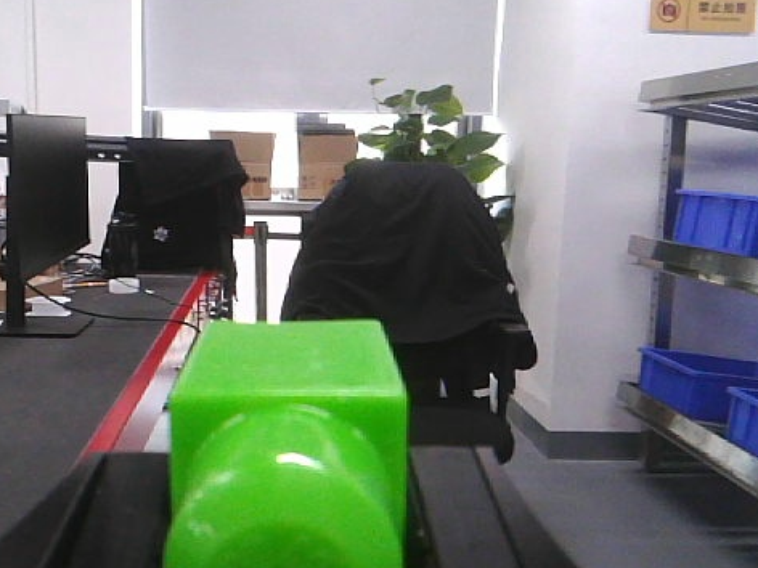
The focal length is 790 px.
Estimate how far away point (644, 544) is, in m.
2.207
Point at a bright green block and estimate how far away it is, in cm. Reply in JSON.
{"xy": [288, 414], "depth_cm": 9.3}
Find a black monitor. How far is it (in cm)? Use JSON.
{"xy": [45, 198], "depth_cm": 155.7}
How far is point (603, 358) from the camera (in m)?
2.771
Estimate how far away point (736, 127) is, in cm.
251.4
